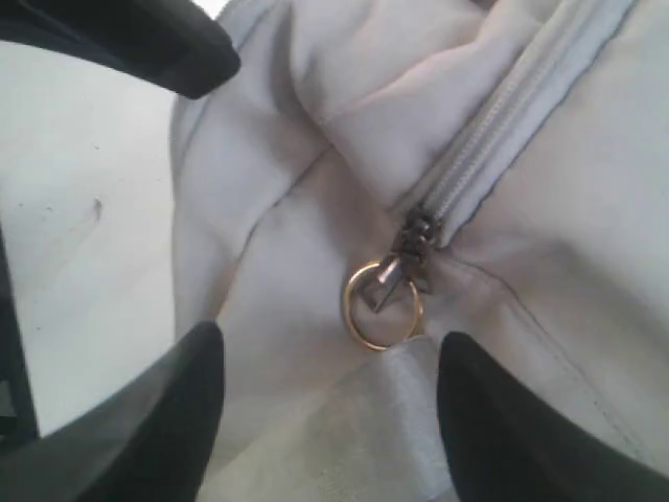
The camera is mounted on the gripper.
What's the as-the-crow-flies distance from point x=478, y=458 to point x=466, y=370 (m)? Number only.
0.015
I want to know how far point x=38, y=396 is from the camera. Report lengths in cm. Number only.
30.7
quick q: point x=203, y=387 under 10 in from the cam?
Yes
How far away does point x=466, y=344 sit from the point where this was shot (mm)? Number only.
110
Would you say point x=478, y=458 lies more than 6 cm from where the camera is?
Yes
